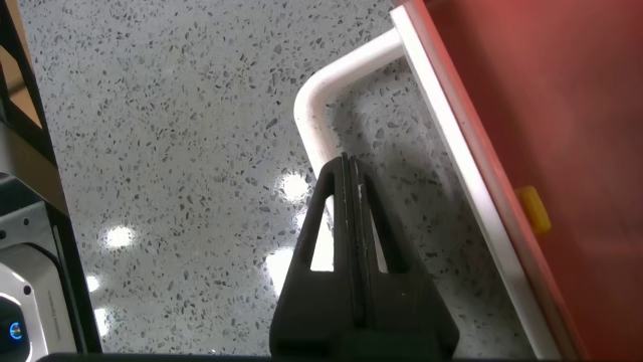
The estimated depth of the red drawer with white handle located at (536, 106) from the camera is 136 mm.
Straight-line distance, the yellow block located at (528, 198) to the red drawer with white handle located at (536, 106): 40 mm.
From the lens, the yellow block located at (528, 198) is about 129 mm away.
